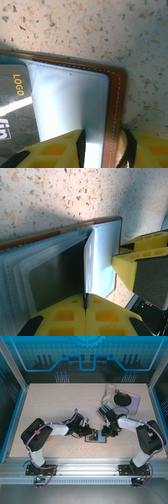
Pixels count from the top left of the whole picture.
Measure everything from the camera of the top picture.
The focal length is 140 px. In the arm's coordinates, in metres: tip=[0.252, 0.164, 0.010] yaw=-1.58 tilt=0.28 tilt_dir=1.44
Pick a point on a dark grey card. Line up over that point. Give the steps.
Dark grey card: at (9, 105)
Going straight down, the gripper lands at: (106, 136)
Gap right in the picture: about -0.066 m
Gap up in the picture: about 0.020 m
Picture right, in the arm's axes = (cos(yaw), sin(yaw)) = (cos(-1.58), sin(-1.58)) = (-0.009, -1.000)
Picture up, in the arm's axes = (-sin(yaw), cos(yaw)) = (1.000, -0.009)
Move = gap right * picture right + gap up * picture up = -0.066 * (-0.009, -1.000) + 0.020 * (1.000, -0.009) = (0.021, 0.066) m
Target = tip + move = (0.252, 0.164) + (0.021, 0.066) = (0.273, 0.230) m
Length of the move = sqrt(0.021^2 + 0.066^2) = 0.069 m
Lined up already (within 0.02 m)? 0.069 >= 0.02, so no
